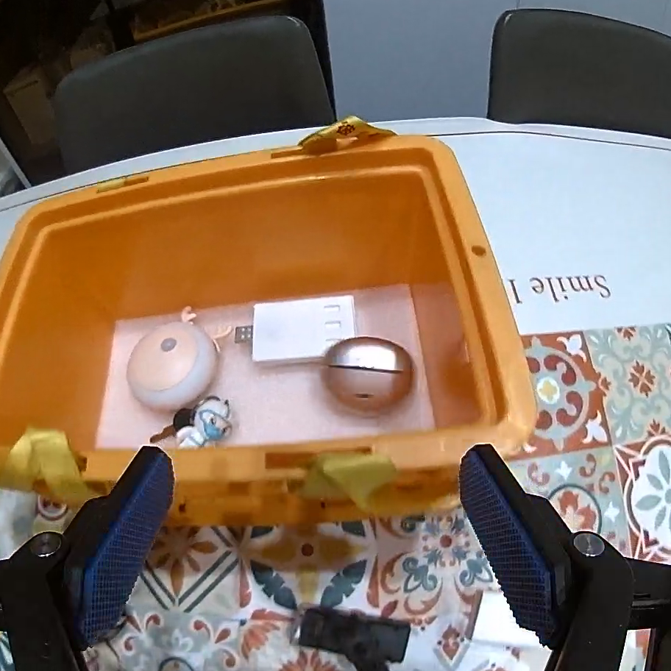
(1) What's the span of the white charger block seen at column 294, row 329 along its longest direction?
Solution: Approximately 7.5 centimetres.
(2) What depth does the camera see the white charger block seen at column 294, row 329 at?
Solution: Approximately 32.8 centimetres.
